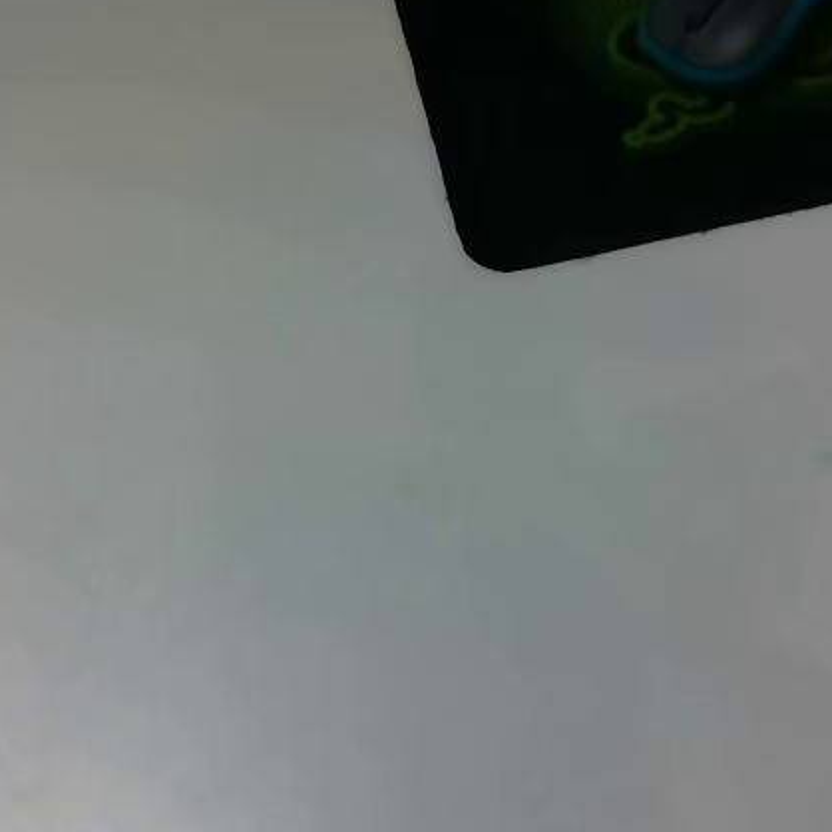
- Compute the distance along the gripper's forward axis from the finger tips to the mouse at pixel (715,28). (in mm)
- Measured along the approach axis, the fingertips are short of the mouse at pixel (715,28) by 401 mm.
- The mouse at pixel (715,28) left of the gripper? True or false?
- false
